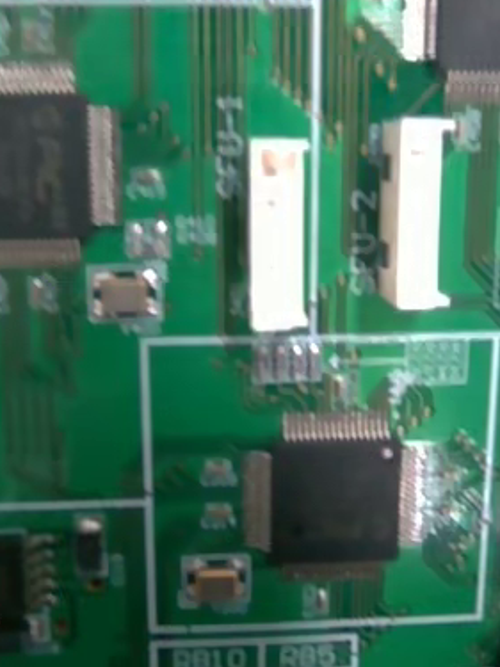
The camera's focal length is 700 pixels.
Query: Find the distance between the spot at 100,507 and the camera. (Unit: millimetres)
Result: 54 mm
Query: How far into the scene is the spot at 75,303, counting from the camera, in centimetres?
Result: 5.0 cm
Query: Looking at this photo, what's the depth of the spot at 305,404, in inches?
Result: 2.1 in
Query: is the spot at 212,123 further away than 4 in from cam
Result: no
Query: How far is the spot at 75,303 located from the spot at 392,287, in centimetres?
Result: 2.2 cm
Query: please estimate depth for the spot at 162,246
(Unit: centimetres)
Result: 4.9 cm
